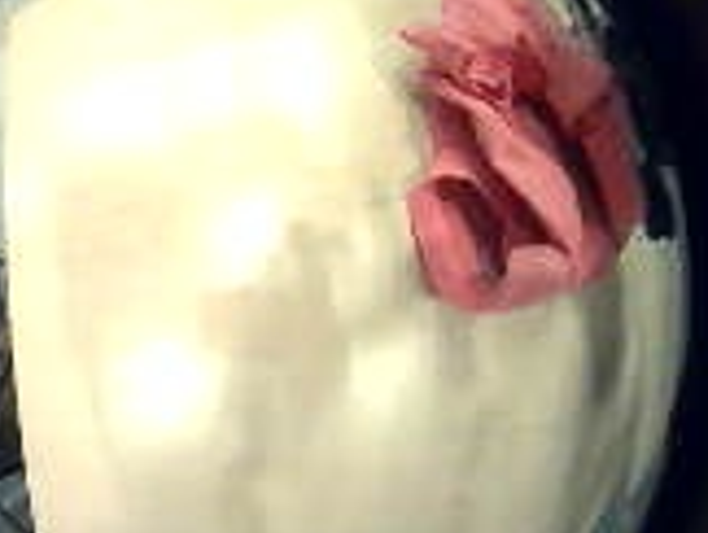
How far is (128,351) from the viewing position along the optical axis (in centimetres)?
20.2

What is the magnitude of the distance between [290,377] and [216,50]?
0.270 metres

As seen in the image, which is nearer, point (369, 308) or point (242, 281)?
point (242, 281)

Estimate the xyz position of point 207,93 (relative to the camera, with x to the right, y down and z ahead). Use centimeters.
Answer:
(-9.9, -14.3, 24.1)

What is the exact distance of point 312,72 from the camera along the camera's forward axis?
264 mm

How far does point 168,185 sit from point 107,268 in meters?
0.084

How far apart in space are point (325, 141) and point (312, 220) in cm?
6.1

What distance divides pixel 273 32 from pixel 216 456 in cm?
34.8

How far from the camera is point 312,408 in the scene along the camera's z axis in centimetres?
23.6

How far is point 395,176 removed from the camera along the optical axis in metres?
0.268

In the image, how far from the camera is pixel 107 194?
21.0 cm

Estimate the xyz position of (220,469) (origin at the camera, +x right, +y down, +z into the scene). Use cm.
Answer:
(-7.9, 15.3, 21.5)

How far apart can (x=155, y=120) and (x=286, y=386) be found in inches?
9.19

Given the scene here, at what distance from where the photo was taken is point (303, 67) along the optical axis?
0.865 feet

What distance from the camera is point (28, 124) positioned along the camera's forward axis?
7.68 inches

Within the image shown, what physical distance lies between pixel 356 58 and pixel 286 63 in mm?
59

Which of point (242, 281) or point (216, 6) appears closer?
point (242, 281)

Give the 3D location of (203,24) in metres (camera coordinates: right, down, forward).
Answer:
(-0.097, -0.223, 0.250)

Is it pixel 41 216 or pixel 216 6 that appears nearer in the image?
pixel 41 216

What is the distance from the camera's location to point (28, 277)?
0.595 ft

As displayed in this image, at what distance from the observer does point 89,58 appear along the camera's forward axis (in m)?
0.219
